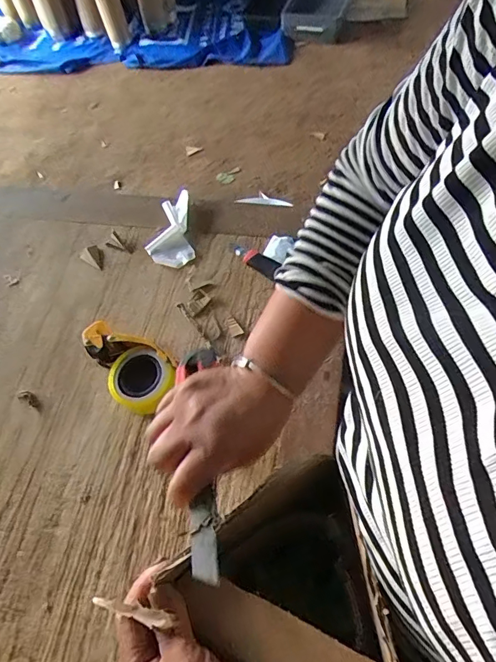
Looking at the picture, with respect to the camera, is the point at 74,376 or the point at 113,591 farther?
the point at 74,376

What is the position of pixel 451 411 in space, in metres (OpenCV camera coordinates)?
(0.081, 0.032, 0.175)

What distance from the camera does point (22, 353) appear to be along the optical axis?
2.565 feet

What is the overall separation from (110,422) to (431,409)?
2.042 ft

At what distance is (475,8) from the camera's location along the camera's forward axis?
0.718 ft

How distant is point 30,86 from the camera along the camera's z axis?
1.871m

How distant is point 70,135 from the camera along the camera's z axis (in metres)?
1.827

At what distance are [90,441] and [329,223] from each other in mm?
535

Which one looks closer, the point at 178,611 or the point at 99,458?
the point at 178,611

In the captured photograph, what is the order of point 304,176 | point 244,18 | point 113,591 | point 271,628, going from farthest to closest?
1. point 244,18
2. point 304,176
3. point 113,591
4. point 271,628

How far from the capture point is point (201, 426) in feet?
1.094

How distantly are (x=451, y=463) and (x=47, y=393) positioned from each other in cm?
71.4

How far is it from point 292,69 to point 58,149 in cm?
111.6

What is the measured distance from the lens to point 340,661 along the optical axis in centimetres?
27.5

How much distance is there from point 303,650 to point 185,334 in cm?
54.7

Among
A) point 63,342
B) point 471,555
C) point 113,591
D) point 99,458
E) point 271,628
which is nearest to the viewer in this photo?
point 471,555

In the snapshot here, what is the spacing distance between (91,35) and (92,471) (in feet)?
7.171

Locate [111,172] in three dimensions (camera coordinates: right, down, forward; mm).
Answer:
(-569, -661, 1840)

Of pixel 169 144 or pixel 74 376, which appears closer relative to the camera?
pixel 74 376

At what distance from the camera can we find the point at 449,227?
0.195 meters

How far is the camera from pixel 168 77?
1.985m

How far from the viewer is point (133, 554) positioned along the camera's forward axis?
63.1cm

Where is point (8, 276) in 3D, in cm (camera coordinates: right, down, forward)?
(-46.3, -10.5, 85.0)
